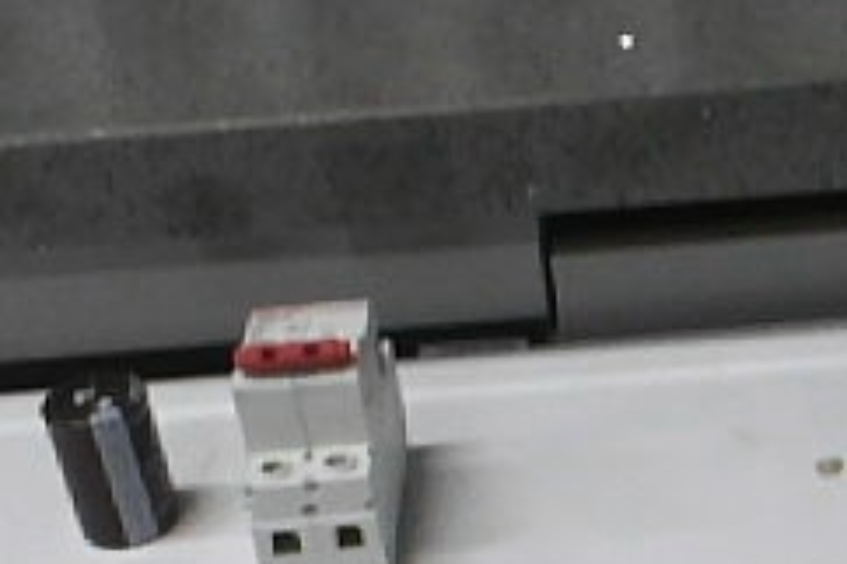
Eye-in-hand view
Of the white breaker and the dark cylinder, the narrower object in reality is the dark cylinder.
Shifting the dark cylinder at [96, 418] onto where the white breaker at [313, 366] is means going, along the camera's axes, 0.068 m right, 0.013 m up and 0.034 m back.
